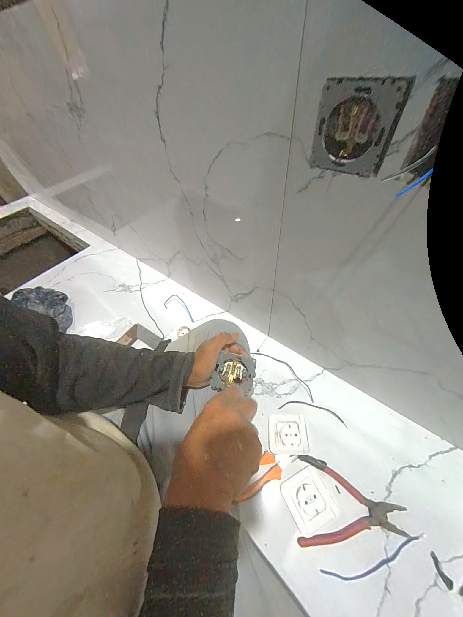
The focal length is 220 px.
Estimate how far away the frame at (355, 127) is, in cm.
21.5
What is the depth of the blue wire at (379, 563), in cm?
34.9
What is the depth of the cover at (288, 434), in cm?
45.8
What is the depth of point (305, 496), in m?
0.385
